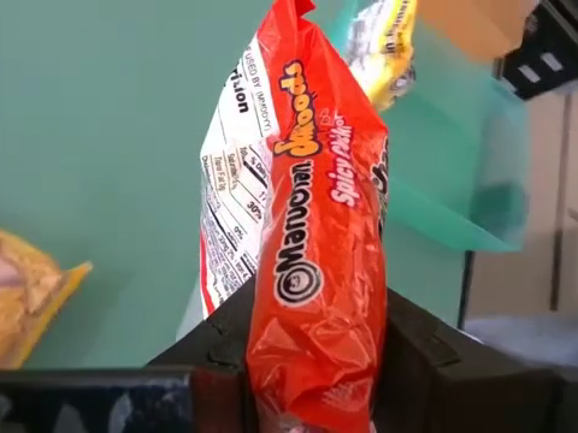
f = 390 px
Measured from the camera, the spot at pixel <147, 231> is 28.8 cm away.
The estimated depth of the spot at pixel <396, 23> from the camera is 32.6 cm.
The estimated depth of the spot at pixel <512, 278> from the camera is 174.8 cm.
The spot at pixel <329, 214> is at a depth of 8.0 cm.
The distance from the camera to the spot at pixel <340, 389> comes out to 6.6 cm.
Between the spot at pixel <343, 331> and the spot at pixel <188, 162>, the object deeper in the scene is the spot at pixel <188, 162>.
